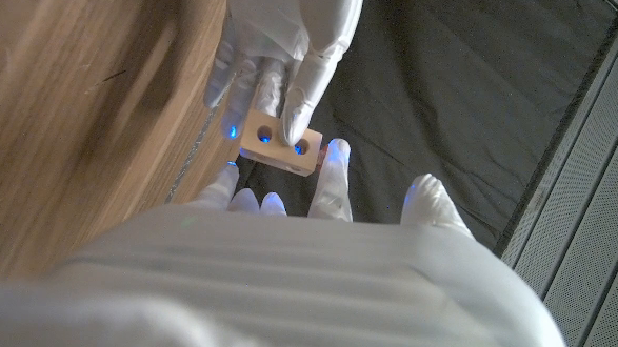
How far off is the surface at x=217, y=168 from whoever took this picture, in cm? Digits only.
55.2
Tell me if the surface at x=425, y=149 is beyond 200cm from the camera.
no
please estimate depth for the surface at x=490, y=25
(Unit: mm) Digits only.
743
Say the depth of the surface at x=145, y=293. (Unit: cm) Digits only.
5.4
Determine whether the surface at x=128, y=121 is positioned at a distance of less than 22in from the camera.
yes
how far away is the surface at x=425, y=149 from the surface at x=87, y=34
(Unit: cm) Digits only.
75.1
